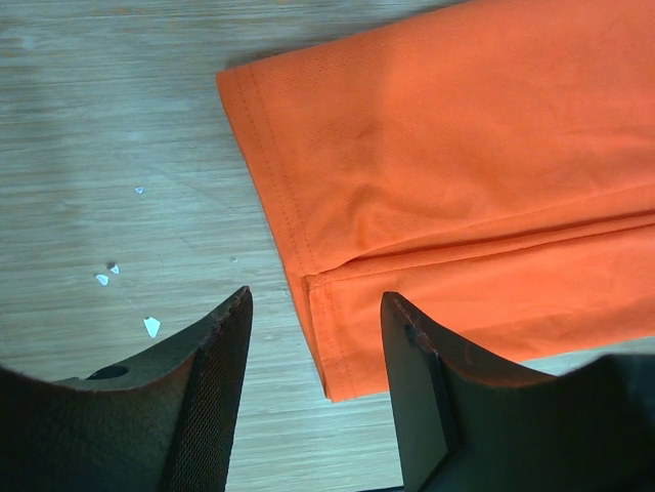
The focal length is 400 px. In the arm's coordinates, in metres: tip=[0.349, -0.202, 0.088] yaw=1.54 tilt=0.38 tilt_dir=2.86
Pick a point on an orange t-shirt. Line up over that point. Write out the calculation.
Orange t-shirt: pixel (461, 154)
Where the gripper would land: (307, 217)
Offset right in the image ~ 0.077 m
Offset up in the image ~ 0.032 m
Image right, in the arm's axes = (cos(yaw), sin(yaw)) = (cos(1.54), sin(1.54)) = (0.031, 1.000)
Image up, in the arm's axes = (-sin(yaw), cos(yaw)) = (-1.000, 0.031)
Move = offset right * image right + offset up * image up = 0.077 * (0.031, 1.000) + 0.032 * (-1.000, 0.031) = (-0.030, 0.078) m
New position = tip + move = (0.349, -0.202) + (-0.030, 0.078) = (0.319, -0.124) m
Distance to move = sqrt((-0.030)**2 + 0.078**2) = 0.084 m
Lined up to begin with (within 0.02 m)? 0.084 >= 0.02, so no
